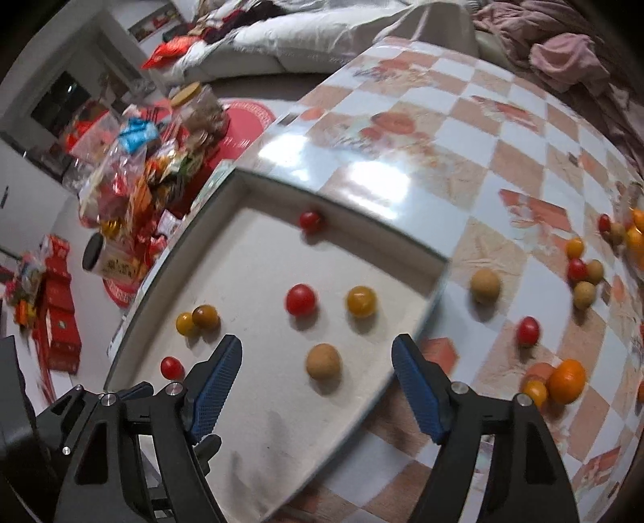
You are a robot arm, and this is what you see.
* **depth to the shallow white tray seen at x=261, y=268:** 211 mm
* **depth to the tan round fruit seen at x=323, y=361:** 152 mm
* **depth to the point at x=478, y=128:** 203 mm
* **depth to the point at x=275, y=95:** 1227 mm
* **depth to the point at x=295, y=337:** 183 mm
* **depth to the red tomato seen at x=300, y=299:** 172 mm
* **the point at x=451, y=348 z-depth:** 156 mm
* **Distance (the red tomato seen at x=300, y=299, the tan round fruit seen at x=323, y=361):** 46 mm
